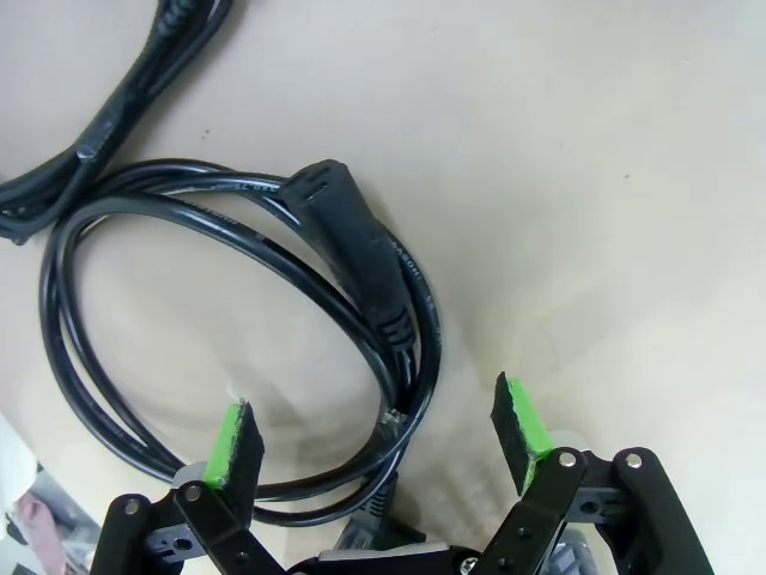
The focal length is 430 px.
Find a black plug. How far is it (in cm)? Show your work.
Location: (358, 258)
Edge pixels: (333, 272), (389, 238)
Span in pixels = sqrt((389 - 333)**2 + (272 - 238)**2) = 66 px
Real span ~ 1.7 cm
Distance from the camera = focal length * real span / span in pixels = 430 * 1.7 / 66 = 11.1 cm
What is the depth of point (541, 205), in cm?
12.9
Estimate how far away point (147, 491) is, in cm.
19.5
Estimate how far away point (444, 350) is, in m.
0.151
